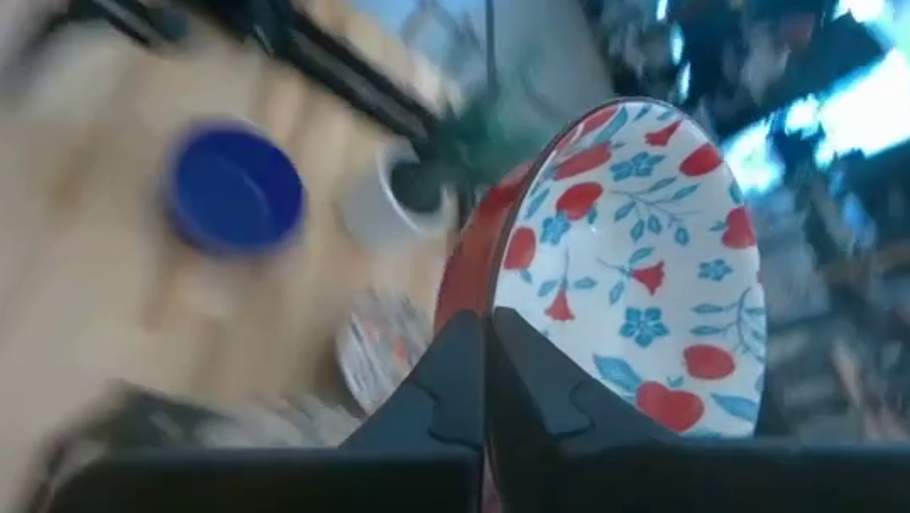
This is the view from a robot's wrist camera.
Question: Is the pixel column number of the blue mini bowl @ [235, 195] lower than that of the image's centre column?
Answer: Yes

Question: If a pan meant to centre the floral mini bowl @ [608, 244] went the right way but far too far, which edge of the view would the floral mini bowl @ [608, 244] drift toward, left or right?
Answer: Left

